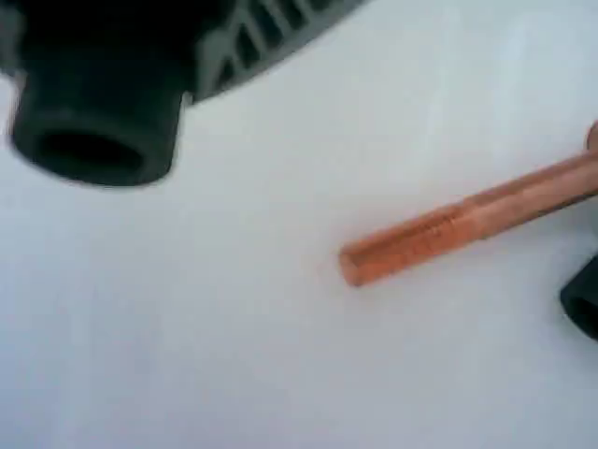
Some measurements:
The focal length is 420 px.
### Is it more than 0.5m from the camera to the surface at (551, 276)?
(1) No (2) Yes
(1)

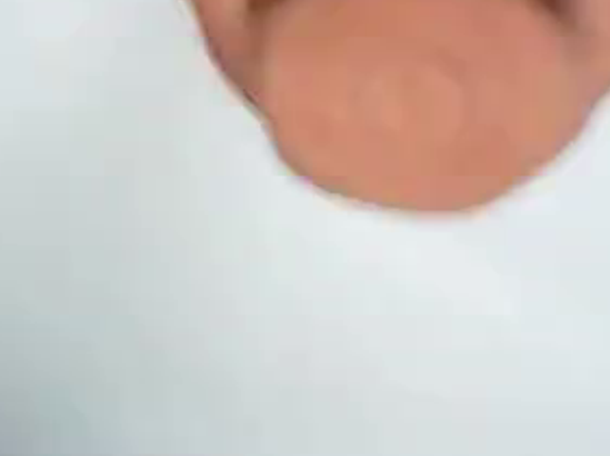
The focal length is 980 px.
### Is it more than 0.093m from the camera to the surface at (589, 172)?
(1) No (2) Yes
(2)

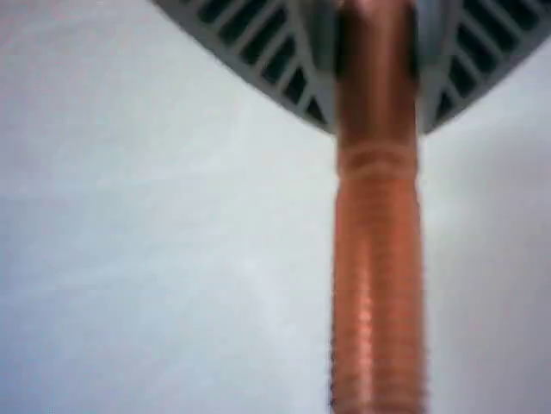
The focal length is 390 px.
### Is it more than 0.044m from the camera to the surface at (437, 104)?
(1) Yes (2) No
(1)

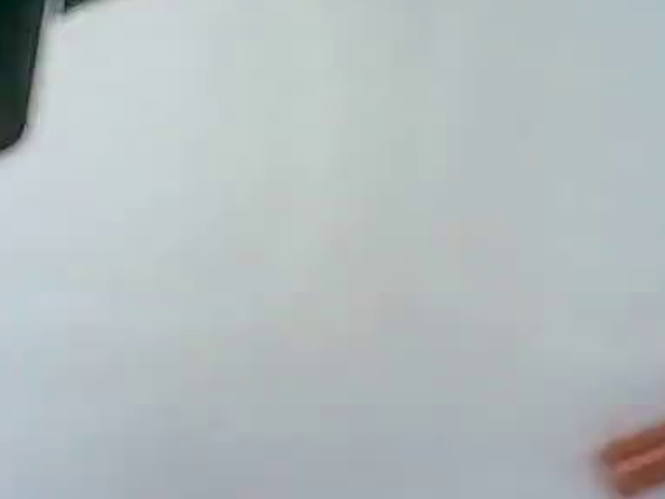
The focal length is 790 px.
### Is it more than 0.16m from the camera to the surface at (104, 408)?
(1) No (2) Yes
(2)

